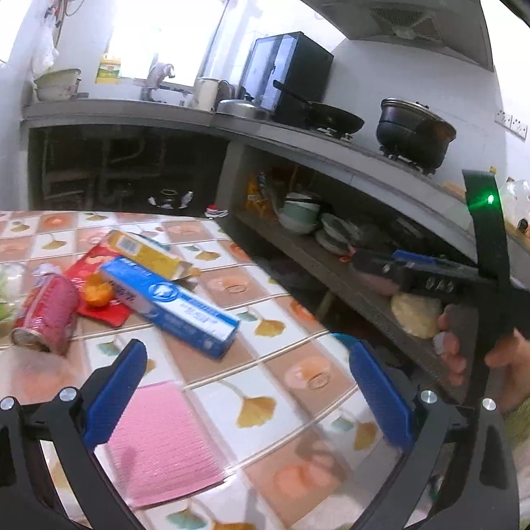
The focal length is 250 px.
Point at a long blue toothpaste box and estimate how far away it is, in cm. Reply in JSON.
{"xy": [172, 306], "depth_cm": 28.1}
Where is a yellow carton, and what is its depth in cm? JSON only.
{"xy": [151, 254], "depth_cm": 32.6}
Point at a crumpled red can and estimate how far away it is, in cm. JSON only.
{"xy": [49, 314], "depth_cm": 18.6}
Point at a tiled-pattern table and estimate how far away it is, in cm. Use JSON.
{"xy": [285, 359], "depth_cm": 30.0}
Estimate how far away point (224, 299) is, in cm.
37.5
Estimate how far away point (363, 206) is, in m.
1.068
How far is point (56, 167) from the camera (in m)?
1.055
